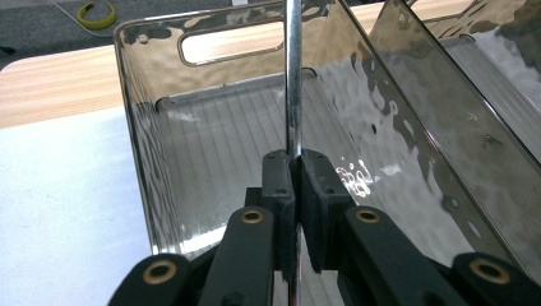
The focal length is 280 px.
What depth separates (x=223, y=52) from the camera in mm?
256

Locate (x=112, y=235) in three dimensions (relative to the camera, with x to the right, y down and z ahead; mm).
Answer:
(-105, 55, 183)

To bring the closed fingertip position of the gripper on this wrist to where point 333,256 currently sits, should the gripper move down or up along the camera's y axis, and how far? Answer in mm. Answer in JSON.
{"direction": "down", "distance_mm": 21}

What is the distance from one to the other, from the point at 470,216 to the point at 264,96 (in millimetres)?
172

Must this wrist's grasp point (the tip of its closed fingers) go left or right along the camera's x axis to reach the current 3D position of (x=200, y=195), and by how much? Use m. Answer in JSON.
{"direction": "left", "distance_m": 0.060}

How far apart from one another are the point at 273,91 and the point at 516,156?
0.583 feet

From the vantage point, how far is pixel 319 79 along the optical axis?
0.843 feet

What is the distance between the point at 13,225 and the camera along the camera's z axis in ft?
0.593

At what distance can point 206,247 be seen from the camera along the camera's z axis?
0.608 ft

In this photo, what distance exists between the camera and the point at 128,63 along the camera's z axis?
0.174 metres

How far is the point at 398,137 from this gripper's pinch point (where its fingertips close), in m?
0.098

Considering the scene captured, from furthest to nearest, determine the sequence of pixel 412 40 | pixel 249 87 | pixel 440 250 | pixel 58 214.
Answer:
1. pixel 249 87
2. pixel 412 40
3. pixel 58 214
4. pixel 440 250

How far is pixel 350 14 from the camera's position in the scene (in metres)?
0.192

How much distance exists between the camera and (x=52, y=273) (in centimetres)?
17.0

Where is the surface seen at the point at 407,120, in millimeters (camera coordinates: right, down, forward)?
(83, -20, 167)

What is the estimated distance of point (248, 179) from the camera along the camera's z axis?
210mm

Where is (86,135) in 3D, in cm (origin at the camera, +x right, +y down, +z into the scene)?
(-14.4, -1.4, 21.5)

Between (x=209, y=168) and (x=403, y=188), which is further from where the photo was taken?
(x=209, y=168)

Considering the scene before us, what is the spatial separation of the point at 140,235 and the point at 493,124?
0.783ft

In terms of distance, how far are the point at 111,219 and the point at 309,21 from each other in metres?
0.204

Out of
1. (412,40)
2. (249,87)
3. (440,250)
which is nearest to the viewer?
(440,250)

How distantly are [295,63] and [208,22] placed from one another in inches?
4.78

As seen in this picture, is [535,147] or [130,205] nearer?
[130,205]

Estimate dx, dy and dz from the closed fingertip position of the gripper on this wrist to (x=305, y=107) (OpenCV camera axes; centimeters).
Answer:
(2.1, -4.8, 13.1)

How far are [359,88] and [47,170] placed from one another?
235 millimetres

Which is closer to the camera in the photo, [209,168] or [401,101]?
[401,101]

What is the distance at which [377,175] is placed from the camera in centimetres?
21.0
